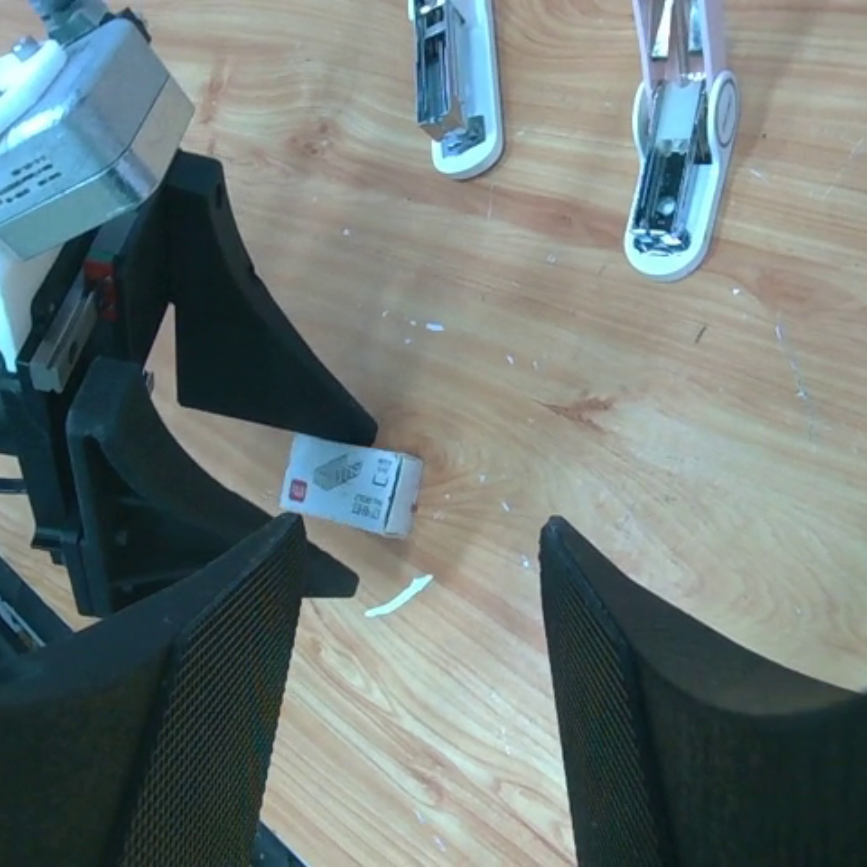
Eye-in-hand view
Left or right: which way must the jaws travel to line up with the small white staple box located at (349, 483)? left
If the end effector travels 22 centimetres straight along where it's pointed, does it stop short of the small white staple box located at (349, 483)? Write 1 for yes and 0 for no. 0
